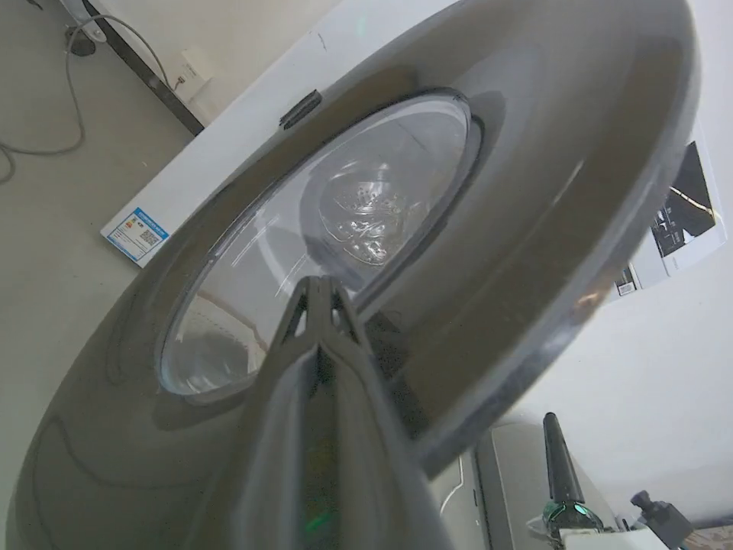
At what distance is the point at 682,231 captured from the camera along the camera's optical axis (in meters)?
0.55

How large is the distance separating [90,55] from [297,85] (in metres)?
0.71

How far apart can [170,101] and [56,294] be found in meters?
0.65

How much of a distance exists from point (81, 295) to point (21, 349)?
0.12m

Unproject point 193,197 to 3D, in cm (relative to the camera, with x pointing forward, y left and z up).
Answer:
(56.8, 27.7, 12.4)

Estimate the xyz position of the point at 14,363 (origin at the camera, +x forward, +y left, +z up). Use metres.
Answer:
(0.461, 0.490, -0.126)

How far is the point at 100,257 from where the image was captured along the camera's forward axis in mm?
625

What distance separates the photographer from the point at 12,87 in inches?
23.46

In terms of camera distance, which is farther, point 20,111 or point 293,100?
point 20,111

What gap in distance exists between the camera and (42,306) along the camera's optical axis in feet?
1.70

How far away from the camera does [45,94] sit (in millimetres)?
647

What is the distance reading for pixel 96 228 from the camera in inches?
25.15

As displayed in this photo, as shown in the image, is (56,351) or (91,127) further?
(91,127)

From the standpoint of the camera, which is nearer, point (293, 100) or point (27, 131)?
point (293, 100)

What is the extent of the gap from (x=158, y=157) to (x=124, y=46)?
0.32 m

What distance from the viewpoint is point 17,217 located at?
53.1cm

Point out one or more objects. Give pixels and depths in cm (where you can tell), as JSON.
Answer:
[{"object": "round glass window", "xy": [338, 221]}, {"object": "white washing machine", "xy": [238, 144], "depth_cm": 50.8}, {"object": "washing machine door", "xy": [528, 191]}, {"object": "printed sheet", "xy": [681, 215], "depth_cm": 53.8}, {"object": "small blue sticker", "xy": [138, 235], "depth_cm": 62.5}]

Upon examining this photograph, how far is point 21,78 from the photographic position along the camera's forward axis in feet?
2.02
